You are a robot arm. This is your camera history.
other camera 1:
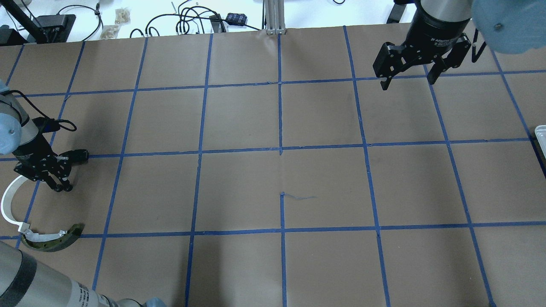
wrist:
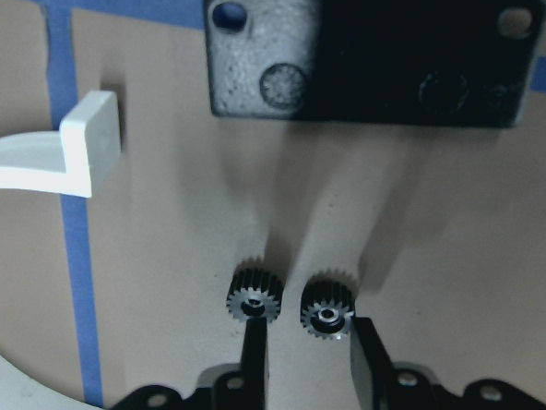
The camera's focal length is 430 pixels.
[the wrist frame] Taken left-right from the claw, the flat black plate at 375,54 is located 1.5cm right.
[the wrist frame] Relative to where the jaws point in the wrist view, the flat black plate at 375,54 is 9.9cm up.
